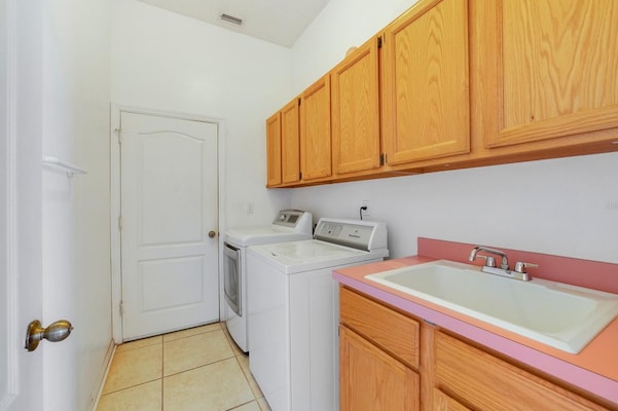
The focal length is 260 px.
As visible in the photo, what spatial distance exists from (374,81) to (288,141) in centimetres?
114

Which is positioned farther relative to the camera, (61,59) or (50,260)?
(61,59)

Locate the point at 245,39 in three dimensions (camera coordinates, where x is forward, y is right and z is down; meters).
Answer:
(2.87, -0.71, -1.85)

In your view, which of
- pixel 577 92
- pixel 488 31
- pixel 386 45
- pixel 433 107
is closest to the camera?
pixel 577 92

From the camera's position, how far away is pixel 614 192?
2.90 feet

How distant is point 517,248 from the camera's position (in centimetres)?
114

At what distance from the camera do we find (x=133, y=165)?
238 cm

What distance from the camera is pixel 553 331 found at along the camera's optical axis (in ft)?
3.00

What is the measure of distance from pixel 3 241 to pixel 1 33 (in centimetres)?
38

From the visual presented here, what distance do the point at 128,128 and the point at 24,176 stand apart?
86.6 inches

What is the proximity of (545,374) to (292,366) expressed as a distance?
1079 millimetres

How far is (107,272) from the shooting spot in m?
2.13

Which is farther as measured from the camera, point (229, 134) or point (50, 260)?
point (229, 134)

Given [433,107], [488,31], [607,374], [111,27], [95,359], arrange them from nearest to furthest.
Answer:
[607,374]
[488,31]
[433,107]
[95,359]
[111,27]

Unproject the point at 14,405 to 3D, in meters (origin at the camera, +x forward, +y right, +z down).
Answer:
(0.49, -0.55, 0.37)

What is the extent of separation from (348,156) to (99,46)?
1.99 metres

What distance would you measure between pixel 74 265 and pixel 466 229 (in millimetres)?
1954

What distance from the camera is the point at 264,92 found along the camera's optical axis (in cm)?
297

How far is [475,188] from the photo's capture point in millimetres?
1299

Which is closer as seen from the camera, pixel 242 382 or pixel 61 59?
pixel 61 59

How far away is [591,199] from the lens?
934 millimetres

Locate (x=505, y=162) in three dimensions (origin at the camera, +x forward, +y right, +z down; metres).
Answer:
(1.15, 0.89, -0.19)

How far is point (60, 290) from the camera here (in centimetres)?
101
